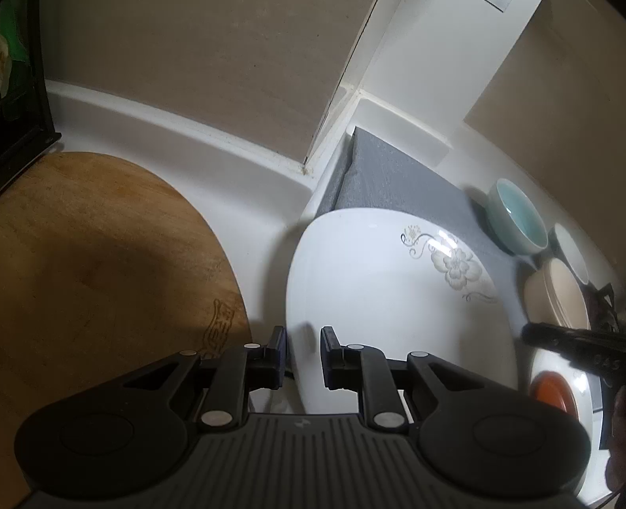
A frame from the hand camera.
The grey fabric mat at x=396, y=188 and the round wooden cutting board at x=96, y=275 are 12.3 in apart.
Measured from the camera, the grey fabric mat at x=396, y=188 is 12.9 in away.
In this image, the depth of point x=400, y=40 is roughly 11.4 in.
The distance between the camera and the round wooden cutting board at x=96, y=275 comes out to 6.4 in.
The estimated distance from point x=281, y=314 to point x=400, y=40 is 14.1 in.
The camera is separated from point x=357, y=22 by 5.1 in.
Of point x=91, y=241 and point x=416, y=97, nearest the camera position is point x=91, y=241.
